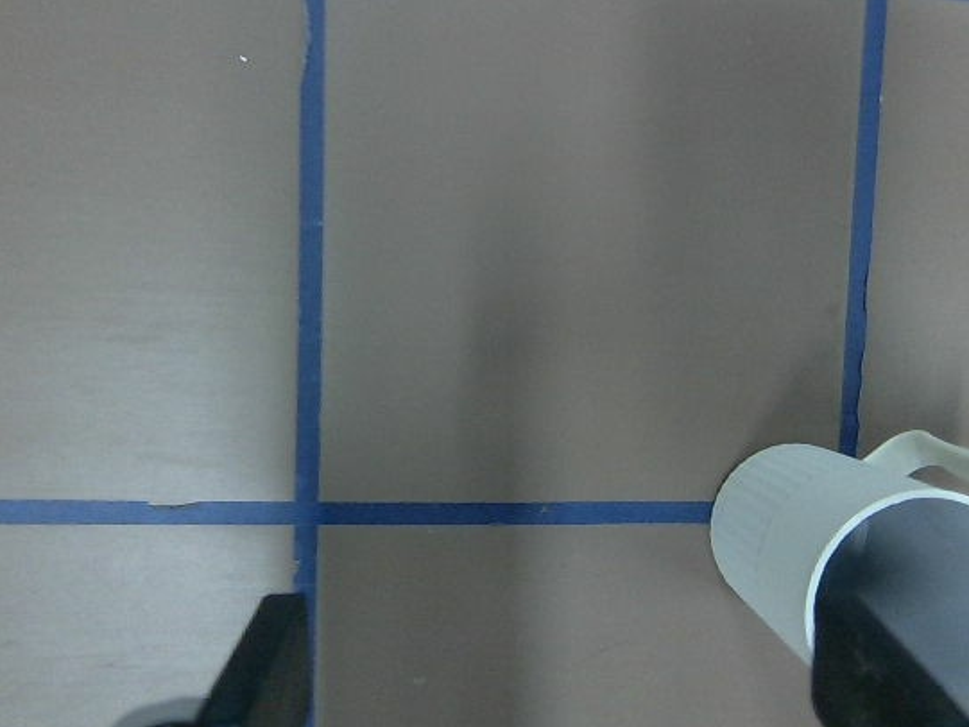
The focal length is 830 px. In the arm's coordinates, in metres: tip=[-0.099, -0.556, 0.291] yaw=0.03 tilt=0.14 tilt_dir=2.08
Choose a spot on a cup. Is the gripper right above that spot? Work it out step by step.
Cup: at (889, 584)
Spot straight below the gripper: (549, 436)
Offset right in the picture ≈ 0.157 m
Offset up in the picture ≈ -0.064 m
Picture right, in the arm's axes = (cos(yaw), sin(yaw)) = (cos(0.03), sin(0.03)) = (1.000, 0.030)
Picture up, in the arm's axes = (-sin(yaw), cos(yaw)) = (-0.030, 1.000)
Move = offset right · picture right + offset up · picture up = 0.157 · (1.000, 0.030) + (-0.064) · (-0.030, 1.000) = (0.159, -0.059) m
Goal = tip + move = (-0.099, -0.556) + (0.159, -0.059) = (0.060, -0.615) m
Distance to move = √(0.159² + (-0.059)²) = 0.170 m
Lined up (within 0.02 m)? 0.170 ≥ 0.02, so no
